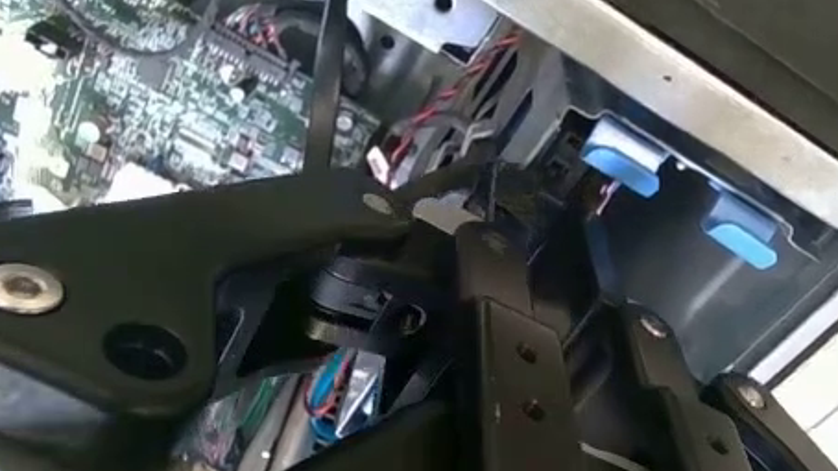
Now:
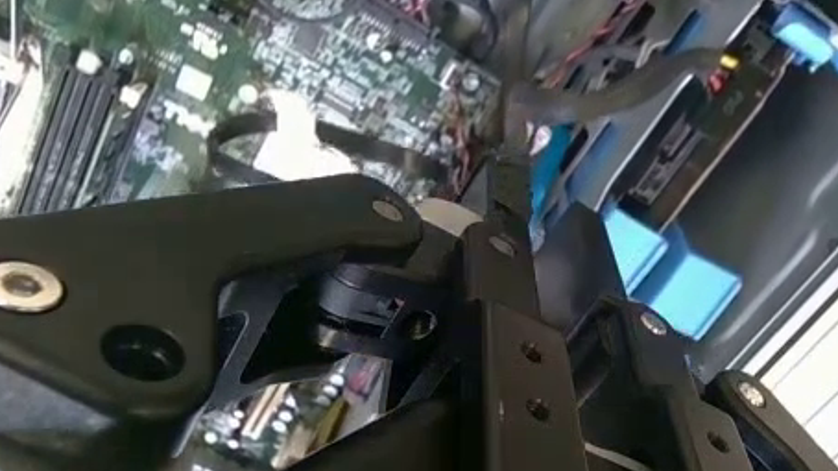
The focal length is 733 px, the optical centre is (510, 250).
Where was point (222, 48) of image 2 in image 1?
[58, 79]
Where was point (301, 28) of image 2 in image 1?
[144, 59]
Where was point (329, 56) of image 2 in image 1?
[180, 89]
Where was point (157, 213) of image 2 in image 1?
on the gripper
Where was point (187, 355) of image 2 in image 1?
on the gripper
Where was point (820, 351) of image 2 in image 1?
hidden
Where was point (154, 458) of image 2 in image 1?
on the gripper
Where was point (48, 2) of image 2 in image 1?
out of view
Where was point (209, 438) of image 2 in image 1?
out of view
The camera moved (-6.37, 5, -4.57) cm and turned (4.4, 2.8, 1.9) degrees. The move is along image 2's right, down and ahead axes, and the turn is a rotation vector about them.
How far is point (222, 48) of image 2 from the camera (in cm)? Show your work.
In image 1: (58, 79)
Lens distortion: small
Corrected for the turn = (58, 79) rotated by (-4.4, -2.8, -1.9) degrees = (9, 149)
Shift in x = 9 - 222 = -213 px
Pixels from centre = 9 - 510 = -501 px
Depth = (focal length · move right - pixels from centre · move ahead) / shift = (733 · (-6.37) - (-501) · (-4.57)) / (-213) = (-4669.21 - 2289.57) / (-213) = -6958.78 / (-213) = 32.7 cm
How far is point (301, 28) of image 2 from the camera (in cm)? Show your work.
In image 1: (144, 59)
Lens distortion: small
Corrected for the turn = (144, 59) rotated by (-4.4, -2.8, -1.9) degrees = (99, 127)
Shift in x = 99 - 301 = -202 px
Pixels from centre = 99 - 510 = -411 px
Depth = (focal length · move right - pixels from centre · move ahead) / shift = (733 · (-6.37) - (-411) · (-4.57)) / (-202) = (-4669.21 - 1878.27) / (-202) = -6547.48 / (-202) = 32.4 cm
